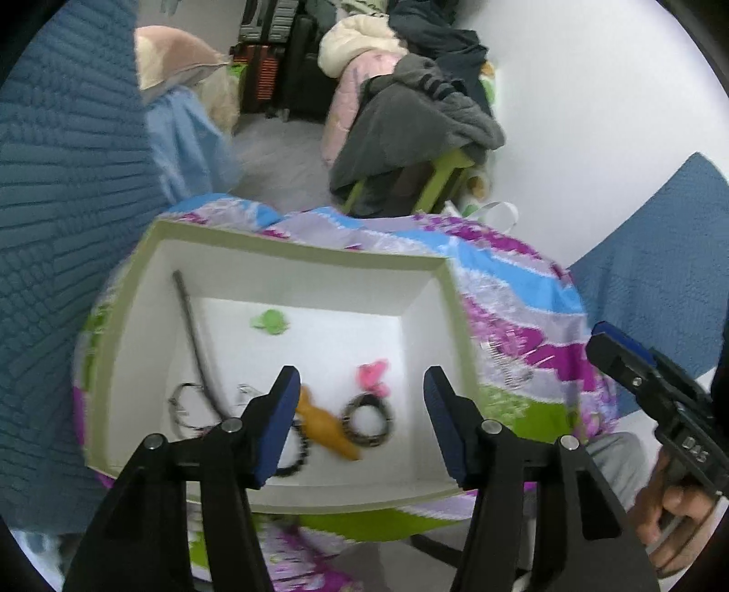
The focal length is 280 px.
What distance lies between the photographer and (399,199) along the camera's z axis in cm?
110.1

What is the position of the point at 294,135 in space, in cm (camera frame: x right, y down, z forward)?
(-32.7, -81.2, 118.7)

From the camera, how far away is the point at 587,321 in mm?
434

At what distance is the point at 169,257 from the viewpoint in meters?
0.191

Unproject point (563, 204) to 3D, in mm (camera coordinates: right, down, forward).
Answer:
(519, -245, 548)

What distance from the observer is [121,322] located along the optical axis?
0.433 ft

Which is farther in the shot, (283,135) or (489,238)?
(283,135)

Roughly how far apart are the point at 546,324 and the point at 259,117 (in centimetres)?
155.9

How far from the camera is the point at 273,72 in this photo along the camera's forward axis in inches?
39.45

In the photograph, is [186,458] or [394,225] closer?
[186,458]

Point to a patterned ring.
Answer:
(368, 418)

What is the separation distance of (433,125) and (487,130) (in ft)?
0.452

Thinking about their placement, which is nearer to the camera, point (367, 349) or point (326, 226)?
point (367, 349)

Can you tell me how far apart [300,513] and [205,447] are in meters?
0.077

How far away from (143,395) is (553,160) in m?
0.914

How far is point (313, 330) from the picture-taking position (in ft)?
0.896

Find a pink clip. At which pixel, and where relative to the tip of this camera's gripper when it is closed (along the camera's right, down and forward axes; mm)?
[374, 375], offset (13, 36, 128)

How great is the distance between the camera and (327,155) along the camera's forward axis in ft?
3.499

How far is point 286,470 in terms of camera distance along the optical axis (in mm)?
197
